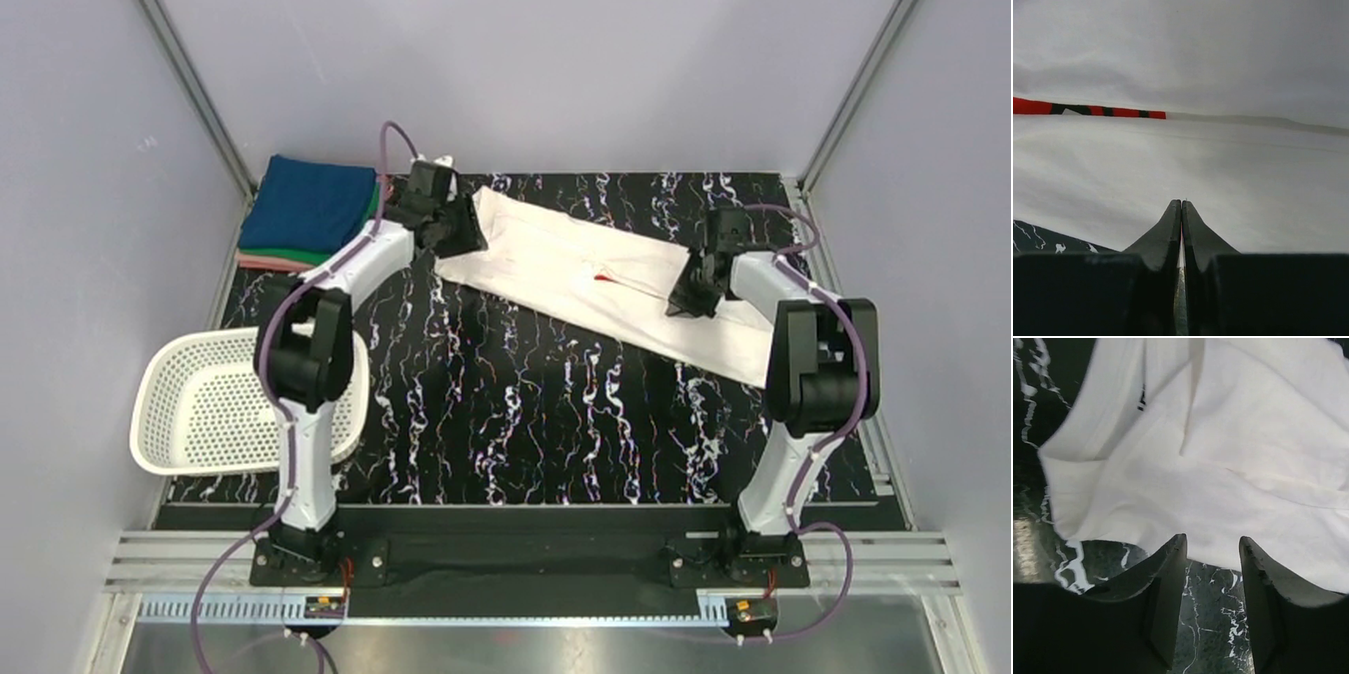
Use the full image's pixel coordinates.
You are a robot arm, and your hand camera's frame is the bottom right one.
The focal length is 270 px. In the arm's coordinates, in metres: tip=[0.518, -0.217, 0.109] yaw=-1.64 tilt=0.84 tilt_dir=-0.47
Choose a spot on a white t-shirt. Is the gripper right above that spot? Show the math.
White t-shirt: pixel (1257, 450)
Going straight down, the gripper lands at: (1174, 522)
Gap right in the image ≈ 0.071 m
Gap up in the image ≈ 0.060 m
Image right, in the arm's axes = (cos(yaw), sin(yaw)) = (cos(-1.64), sin(-1.64)) = (-0.069, -0.998)
Image up, in the arm's axes = (-sin(yaw), cos(yaw)) = (0.998, -0.069)
Move = gap right × image right + gap up × image up = 0.071 × (-0.069, -0.998) + 0.060 × (0.998, -0.069) = (0.055, -0.075) m
New position = tip + move = (0.518, -0.217) + (0.055, -0.075) = (0.573, -0.292) m
Distance to move = √(0.055² + (-0.075)²) = 0.093 m
Lined up (within 0.02 m)? 0.093 ≥ 0.02, so no
